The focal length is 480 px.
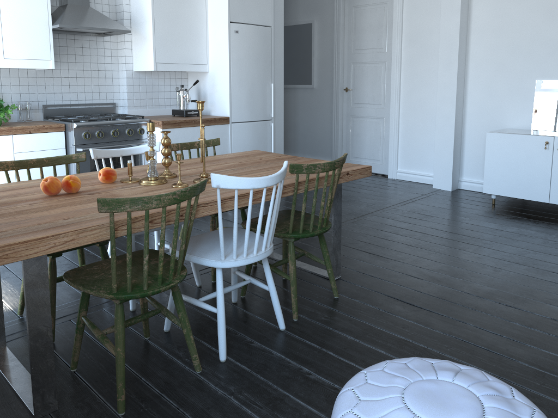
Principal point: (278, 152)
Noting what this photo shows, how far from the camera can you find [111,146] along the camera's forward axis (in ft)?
13.4

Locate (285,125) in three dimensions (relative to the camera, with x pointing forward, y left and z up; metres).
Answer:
(7.42, -0.10, 0.41)

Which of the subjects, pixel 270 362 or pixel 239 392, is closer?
pixel 239 392

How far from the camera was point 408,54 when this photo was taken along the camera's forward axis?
5.84m

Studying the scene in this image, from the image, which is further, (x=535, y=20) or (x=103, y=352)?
(x=535, y=20)

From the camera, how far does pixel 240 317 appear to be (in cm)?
250

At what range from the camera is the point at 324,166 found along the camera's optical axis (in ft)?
7.93

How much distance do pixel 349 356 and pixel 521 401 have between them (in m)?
0.94

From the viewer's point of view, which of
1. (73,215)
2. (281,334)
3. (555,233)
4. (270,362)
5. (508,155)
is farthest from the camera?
(508,155)

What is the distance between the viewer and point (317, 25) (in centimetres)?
677

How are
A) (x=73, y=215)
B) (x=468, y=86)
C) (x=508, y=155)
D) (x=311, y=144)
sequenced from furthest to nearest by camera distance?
(x=311, y=144) → (x=468, y=86) → (x=508, y=155) → (x=73, y=215)

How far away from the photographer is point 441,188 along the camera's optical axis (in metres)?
5.50

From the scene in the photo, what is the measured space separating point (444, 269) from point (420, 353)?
1.09 meters

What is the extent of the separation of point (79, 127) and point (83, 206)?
2.19 m

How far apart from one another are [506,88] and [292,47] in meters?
3.12

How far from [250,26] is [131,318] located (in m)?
3.49

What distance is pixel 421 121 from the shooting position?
19.1ft

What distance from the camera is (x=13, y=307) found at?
103 inches

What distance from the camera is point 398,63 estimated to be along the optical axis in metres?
5.93

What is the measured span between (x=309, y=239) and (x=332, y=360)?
1.67m

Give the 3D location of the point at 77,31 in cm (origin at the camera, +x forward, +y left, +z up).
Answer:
(449, 189, 112)

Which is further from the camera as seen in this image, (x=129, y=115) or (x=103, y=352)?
(x=129, y=115)

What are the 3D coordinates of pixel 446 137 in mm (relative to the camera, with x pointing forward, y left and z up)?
(5401, -1886, 163)
